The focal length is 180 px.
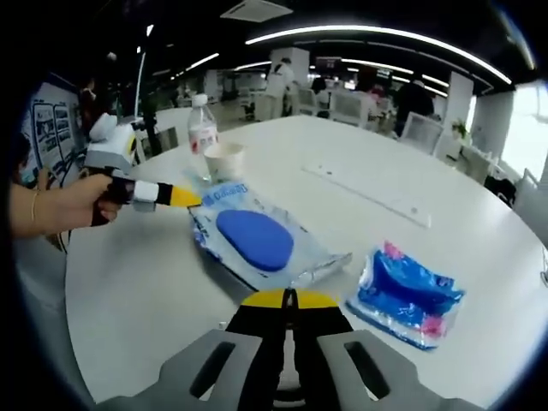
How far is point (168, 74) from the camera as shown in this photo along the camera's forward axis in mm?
2995

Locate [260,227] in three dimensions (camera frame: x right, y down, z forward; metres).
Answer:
(-0.029, 0.022, 0.205)

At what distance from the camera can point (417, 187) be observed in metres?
0.359

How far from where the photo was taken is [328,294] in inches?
6.86

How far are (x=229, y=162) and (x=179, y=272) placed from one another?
174 millimetres

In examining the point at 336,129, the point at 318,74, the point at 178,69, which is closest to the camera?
the point at 336,129

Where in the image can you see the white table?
(128, 291)

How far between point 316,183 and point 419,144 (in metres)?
1.787

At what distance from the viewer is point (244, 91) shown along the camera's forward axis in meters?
4.173

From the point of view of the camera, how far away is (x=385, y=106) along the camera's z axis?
6.060 feet

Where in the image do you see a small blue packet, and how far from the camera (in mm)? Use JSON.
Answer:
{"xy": [407, 291], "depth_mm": 147}

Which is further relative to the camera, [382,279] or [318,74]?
[318,74]

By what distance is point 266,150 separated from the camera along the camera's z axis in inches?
19.01

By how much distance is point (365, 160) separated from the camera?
45.8cm

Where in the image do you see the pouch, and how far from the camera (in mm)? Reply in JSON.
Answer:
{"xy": [257, 240], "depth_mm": 189}

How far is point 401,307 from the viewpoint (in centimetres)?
14.4

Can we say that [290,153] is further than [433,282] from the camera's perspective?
Yes

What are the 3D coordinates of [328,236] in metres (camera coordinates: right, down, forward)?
(0.058, 0.040, 0.241)

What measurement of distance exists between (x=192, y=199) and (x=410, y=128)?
1.928 m

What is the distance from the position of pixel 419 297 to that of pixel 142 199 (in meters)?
0.330
